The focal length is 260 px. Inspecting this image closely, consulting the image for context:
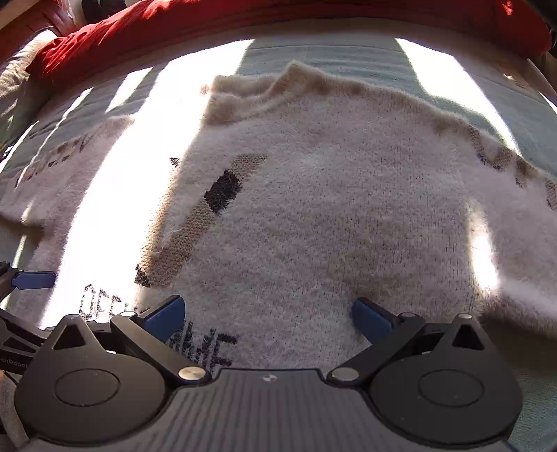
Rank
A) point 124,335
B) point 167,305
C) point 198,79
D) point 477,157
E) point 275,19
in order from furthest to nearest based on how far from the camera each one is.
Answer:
1. point 275,19
2. point 198,79
3. point 477,157
4. point 167,305
5. point 124,335

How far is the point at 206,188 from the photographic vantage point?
202 mm

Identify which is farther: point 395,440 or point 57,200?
point 57,200

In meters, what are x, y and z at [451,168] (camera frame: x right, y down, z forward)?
(0.144, -0.056, 0.163)

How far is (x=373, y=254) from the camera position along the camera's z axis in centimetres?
15.0

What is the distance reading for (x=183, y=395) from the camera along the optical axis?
0.049m

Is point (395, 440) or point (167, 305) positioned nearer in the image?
point (395, 440)

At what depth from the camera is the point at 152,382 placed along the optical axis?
0.051m

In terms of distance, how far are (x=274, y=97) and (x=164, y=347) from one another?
9.69 inches

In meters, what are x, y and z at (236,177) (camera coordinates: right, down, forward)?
(-0.026, -0.049, 0.200)

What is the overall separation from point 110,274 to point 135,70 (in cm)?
53.6

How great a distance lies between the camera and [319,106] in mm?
219

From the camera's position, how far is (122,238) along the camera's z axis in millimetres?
200

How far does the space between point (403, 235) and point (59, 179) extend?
42.8 cm

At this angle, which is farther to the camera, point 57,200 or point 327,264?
point 57,200

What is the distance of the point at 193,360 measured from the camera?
146 millimetres

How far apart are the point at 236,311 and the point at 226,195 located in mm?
88

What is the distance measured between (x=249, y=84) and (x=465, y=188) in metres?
0.240

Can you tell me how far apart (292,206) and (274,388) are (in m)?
0.135

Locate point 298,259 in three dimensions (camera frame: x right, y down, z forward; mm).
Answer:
(18, 12, 159)

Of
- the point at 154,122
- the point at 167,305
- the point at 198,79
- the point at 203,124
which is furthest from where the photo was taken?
the point at 198,79

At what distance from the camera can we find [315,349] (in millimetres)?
134

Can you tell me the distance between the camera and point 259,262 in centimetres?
16.3
